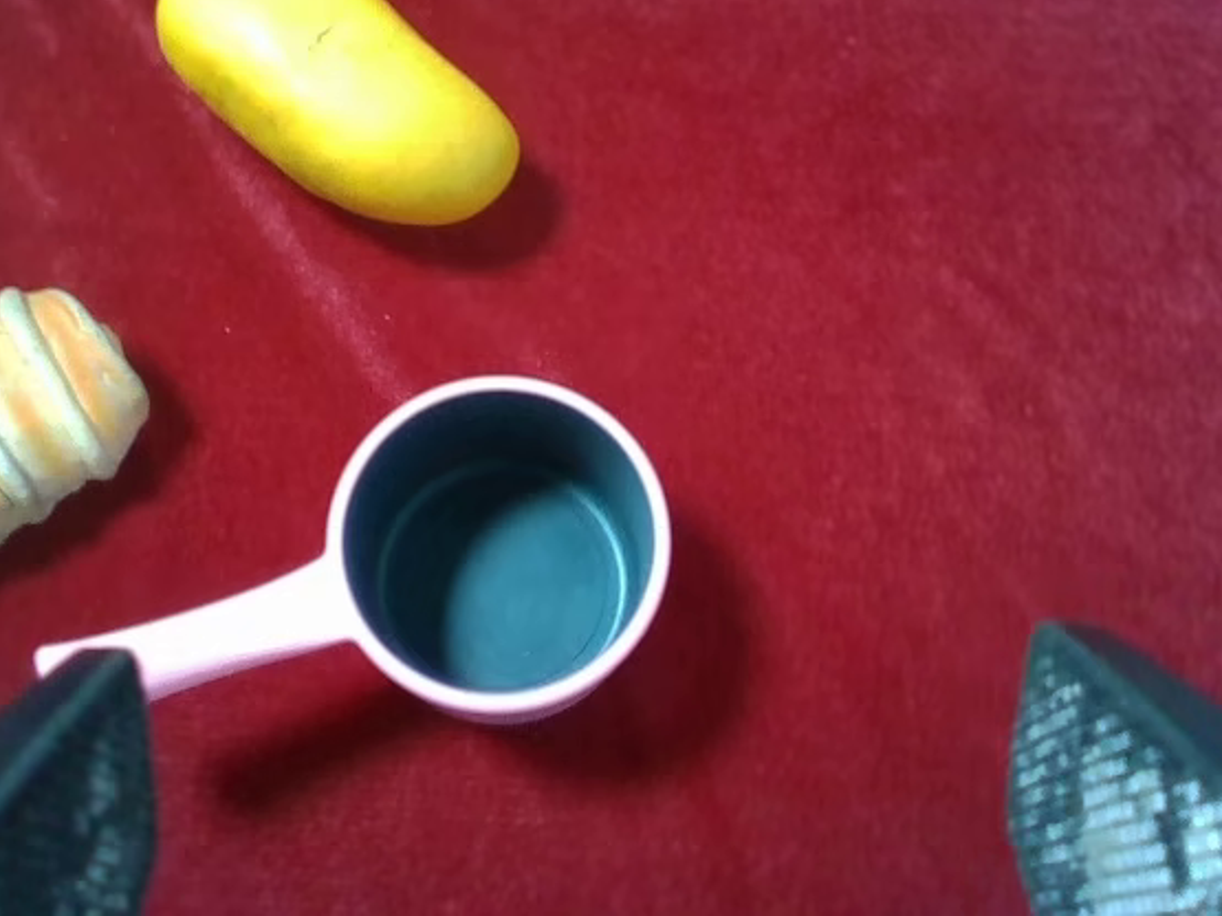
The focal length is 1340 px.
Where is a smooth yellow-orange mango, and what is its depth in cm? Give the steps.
Position in the image: (285, 45)
Edge pixels: (267, 157), (398, 15)
Apparent size = √((398 - 267)² + (157 - 15)²) = 193 px
Real size ≈ 5.9 cm
Distance from the camera = focal length · real size / apparent size = 1340 · 5.9 / 193 = 41.0 cm
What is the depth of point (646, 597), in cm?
33.5
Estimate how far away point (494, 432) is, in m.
0.381
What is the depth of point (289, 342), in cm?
41.9
